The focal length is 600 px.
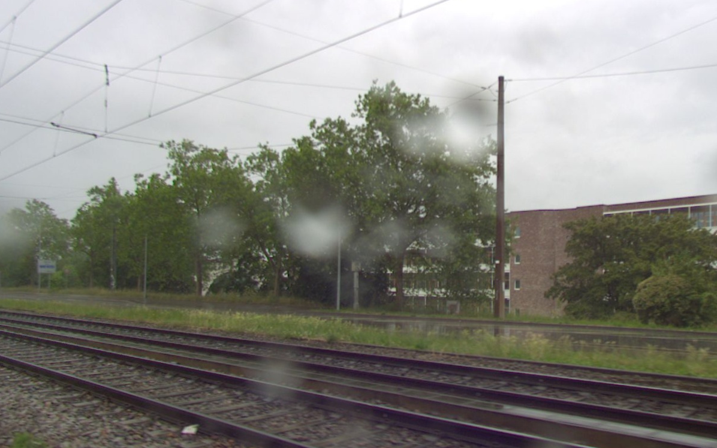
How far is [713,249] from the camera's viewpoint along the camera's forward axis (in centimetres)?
3160

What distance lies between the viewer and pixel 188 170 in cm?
5618

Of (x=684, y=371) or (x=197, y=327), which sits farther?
(x=197, y=327)

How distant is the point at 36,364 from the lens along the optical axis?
11239 millimetres

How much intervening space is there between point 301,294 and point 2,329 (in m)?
26.5

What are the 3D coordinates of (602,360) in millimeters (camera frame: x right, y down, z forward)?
(3959, 2140, 9234)

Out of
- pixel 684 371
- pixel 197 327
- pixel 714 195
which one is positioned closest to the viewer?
pixel 684 371

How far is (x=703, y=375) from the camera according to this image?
7.87m

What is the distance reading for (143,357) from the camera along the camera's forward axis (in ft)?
38.3

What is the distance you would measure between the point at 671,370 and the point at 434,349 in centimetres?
450

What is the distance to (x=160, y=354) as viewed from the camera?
37.4 ft

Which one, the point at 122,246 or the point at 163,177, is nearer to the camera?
the point at 163,177

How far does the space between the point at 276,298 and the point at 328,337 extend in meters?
33.5

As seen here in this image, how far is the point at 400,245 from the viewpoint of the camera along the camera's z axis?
39.8 meters

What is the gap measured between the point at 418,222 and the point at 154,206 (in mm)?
26441

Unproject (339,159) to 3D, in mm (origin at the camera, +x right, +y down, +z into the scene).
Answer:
(-1042, -3639, 35867)

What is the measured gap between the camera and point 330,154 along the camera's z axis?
125 ft

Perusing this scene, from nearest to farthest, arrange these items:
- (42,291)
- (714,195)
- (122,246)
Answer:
(122,246) → (714,195) → (42,291)

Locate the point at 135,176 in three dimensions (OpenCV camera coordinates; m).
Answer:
(-22.25, -4.50, 63.41)

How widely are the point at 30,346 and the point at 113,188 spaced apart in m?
52.9

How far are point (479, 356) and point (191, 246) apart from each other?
4343 cm

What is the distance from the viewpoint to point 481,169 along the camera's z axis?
3853 centimetres

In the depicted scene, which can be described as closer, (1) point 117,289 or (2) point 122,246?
(2) point 122,246
